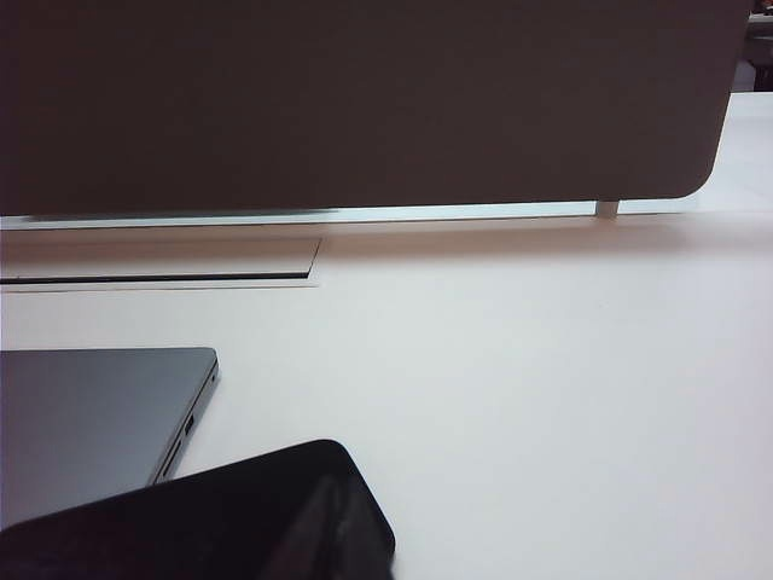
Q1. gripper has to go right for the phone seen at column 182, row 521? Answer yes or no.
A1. no

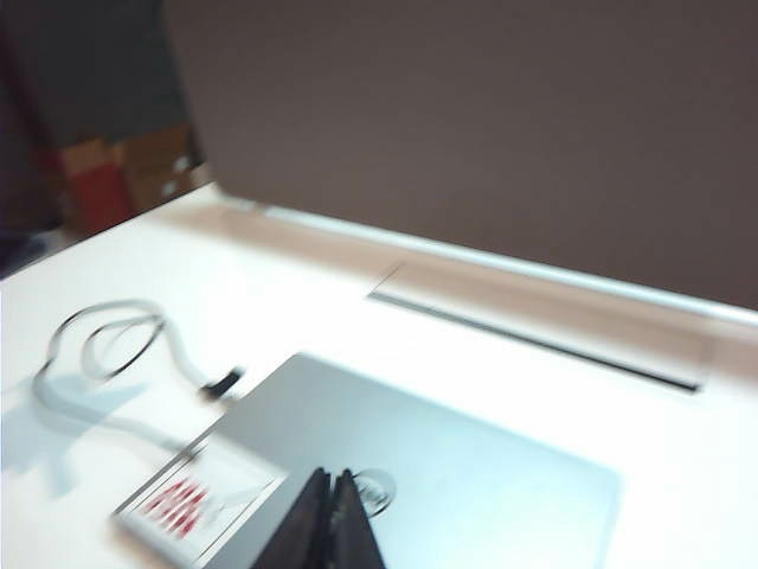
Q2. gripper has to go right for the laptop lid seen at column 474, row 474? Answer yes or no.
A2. yes

